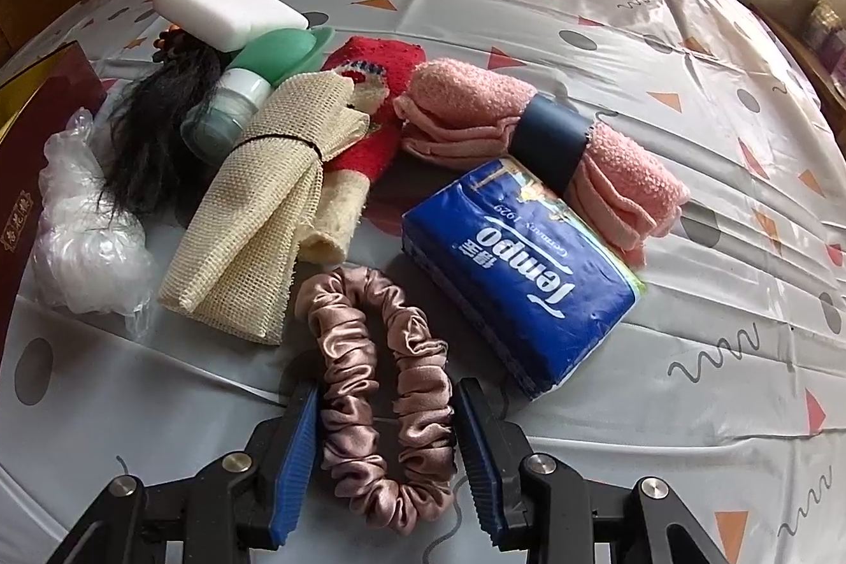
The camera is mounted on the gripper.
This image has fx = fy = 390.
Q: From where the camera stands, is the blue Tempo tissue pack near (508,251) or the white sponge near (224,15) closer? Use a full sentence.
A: Comparing how far the blue Tempo tissue pack near (508,251) and the white sponge near (224,15) are from the camera, the nearer is the blue Tempo tissue pack.
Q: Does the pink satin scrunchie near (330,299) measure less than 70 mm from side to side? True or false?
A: true
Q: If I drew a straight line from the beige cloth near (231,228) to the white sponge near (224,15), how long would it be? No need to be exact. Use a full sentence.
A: The Euclidean distance from the beige cloth near (231,228) to the white sponge near (224,15) measures 120 mm.
